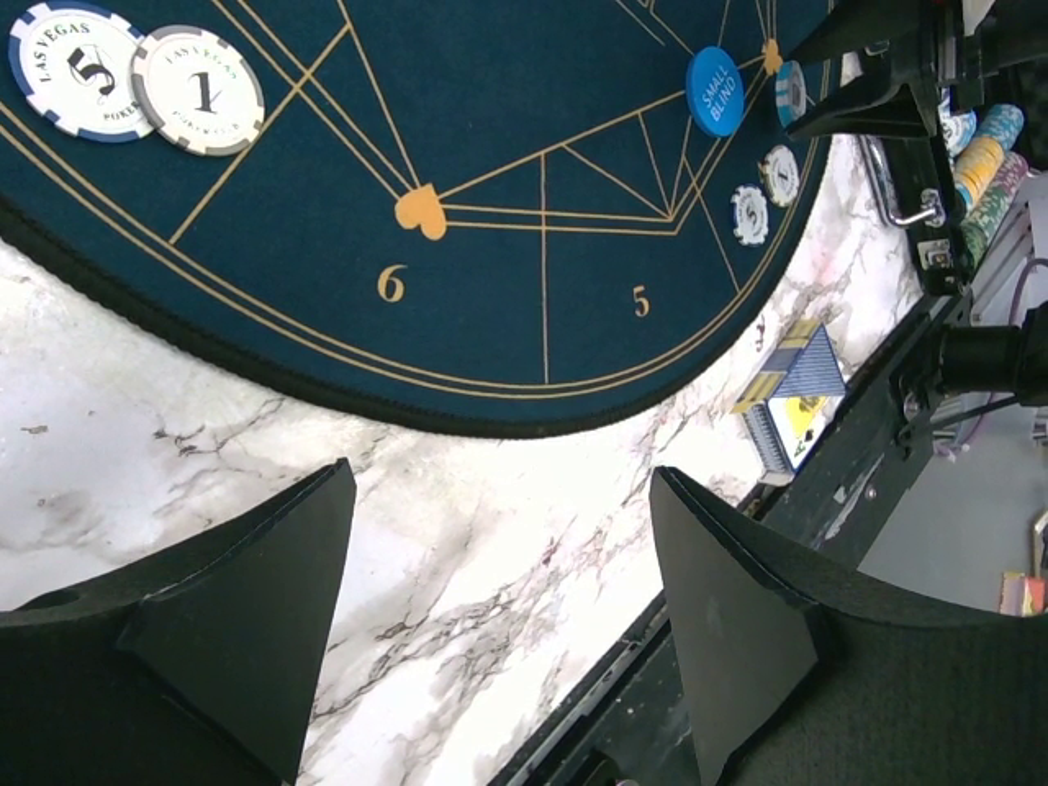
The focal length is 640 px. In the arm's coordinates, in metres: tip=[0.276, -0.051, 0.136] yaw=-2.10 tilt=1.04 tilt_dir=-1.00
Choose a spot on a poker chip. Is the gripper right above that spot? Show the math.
Poker chip: at (198, 90)
Where the gripper would land: (316, 452)
Error right in the image ~ -0.045 m
Error up in the image ~ 0.121 m
Image right, in the arm's axes = (cos(yaw), sin(yaw)) = (cos(-2.10), sin(-2.10)) = (-0.505, -0.863)
Image up, in the arm's axes = (-sin(yaw), cos(yaw)) = (0.863, -0.505)
Move = error right * image right + error up * image up = -0.045 * (-0.505, -0.863) + 0.121 * (0.863, -0.505) = (0.127, -0.022) m
New position = tip + move = (0.276, -0.051) + (0.127, -0.022) = (0.403, -0.073) m
Length of the move = sqrt(0.127**2 + (-0.022)**2) = 0.129 m
Lined up (within 0.02 m)? 0.129 >= 0.02, so no
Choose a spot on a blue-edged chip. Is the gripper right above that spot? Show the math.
Blue-edged chip: at (791, 90)
Where the gripper would land: (316, 452)
Error right in the image ~ 0.282 m
Error up in the image ~ 0.211 m
Image right, in the arm's axes = (cos(yaw), sin(yaw)) = (cos(-2.10), sin(-2.10)) = (-0.505, -0.863)
Image up, in the arm's axes = (-sin(yaw), cos(yaw)) = (0.863, -0.505)
Move = error right * image right + error up * image up = 0.282 * (-0.505, -0.863) + 0.211 * (0.863, -0.505) = (0.040, -0.350) m
New position = tip + move = (0.276, -0.051) + (0.040, -0.350) = (0.316, -0.401) m
Length of the move = sqrt(0.040**2 + (-0.350)**2) = 0.352 m
Lined up (within 0.02 m)? 0.352 >= 0.02, so no
